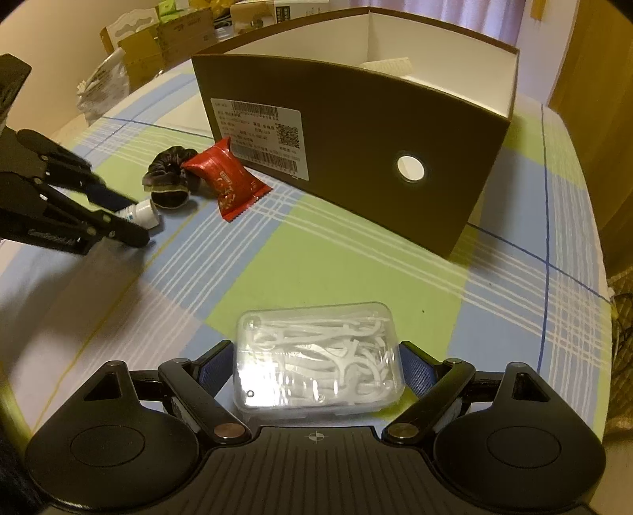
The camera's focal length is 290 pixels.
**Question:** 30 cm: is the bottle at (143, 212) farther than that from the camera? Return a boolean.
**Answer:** false

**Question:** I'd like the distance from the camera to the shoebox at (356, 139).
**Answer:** Its depth is about 17.5 cm.

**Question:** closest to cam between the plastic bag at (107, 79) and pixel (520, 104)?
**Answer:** Going with pixel (520, 104).

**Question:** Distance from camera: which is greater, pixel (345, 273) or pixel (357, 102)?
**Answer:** That would be pixel (345, 273).

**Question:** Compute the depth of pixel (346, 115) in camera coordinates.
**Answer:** Roughly 16.5 cm from the viewpoint.

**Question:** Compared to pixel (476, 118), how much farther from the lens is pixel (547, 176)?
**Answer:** 14.9 cm, approximately.

